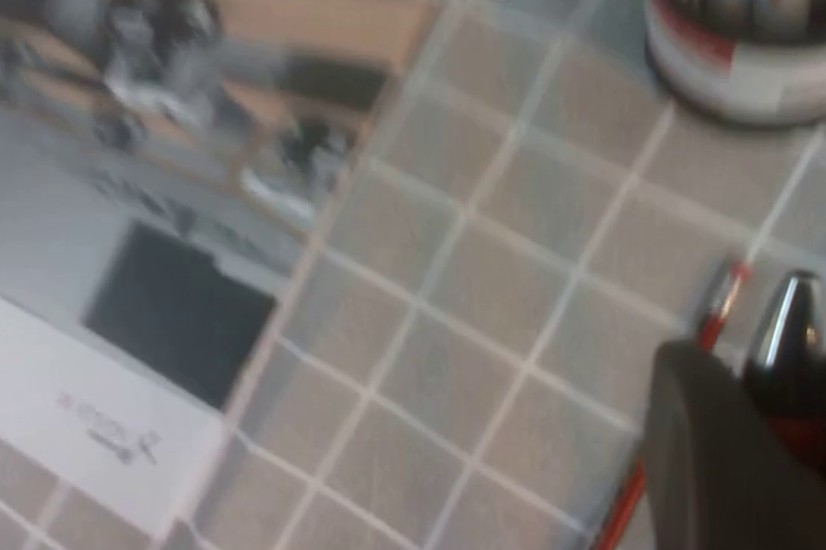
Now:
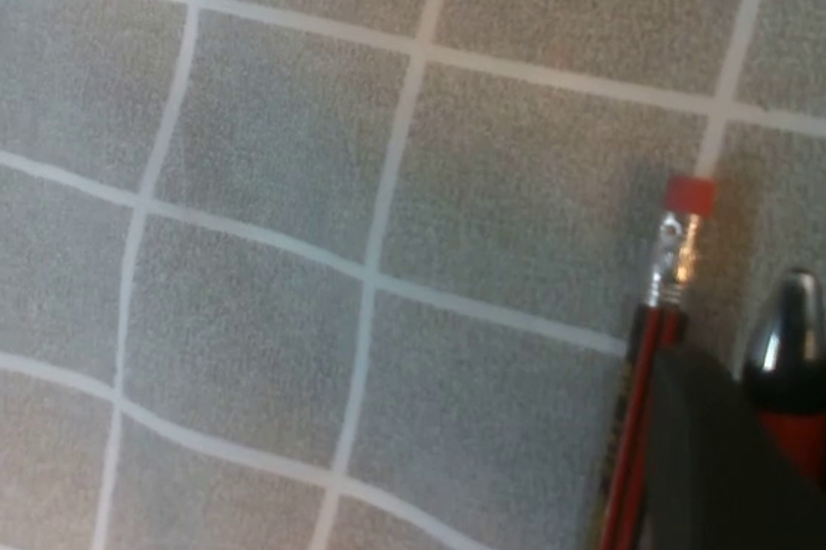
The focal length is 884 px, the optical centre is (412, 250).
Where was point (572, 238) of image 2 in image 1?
[681, 276]
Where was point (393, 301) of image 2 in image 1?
[585, 289]
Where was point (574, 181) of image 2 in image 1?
[688, 251]
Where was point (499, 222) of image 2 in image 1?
[648, 261]
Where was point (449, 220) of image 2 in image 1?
[624, 255]
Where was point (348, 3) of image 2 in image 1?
[600, 146]
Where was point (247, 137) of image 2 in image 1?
[530, 192]
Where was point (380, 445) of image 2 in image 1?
[560, 351]
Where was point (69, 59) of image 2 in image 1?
[443, 131]
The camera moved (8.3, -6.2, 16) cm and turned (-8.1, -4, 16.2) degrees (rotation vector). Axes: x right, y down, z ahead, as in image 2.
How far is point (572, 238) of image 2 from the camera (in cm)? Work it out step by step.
In image 1: (681, 276)
Lens distortion: small
Without the rotation = (681, 276) rotated by (8.1, 4, -16.2) degrees = (731, 63)
Shift in y = 63 - 238 = -175 px
Pixels from centre = 63 - 250 = -187 px
Depth = (focal length * move down - pixels from centre * move ahead) / shift = (884 * (-6.2) - (-187) * 16) / (-175) = (-5480.8 - (-2992)) / (-175) = -2488.8 / (-175) = 14.2 cm
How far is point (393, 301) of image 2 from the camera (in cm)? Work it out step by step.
In image 1: (585, 289)
Lens distortion: small
Without the rotation = (585, 289) rotated by (8.1, 4, -16.2) degrees = (637, 105)
Shift in x = 637 - 393 = 244 px
Pixels from centre = 637 - 412 = 225 px
Depth = (focal length * move right - pixels from centre * move ahead) / shift = (884 * 8.3 - 225 * 16) / 244 = (7337.2 - 3600) / 244 = 3737.2 / 244 = 15.3 cm
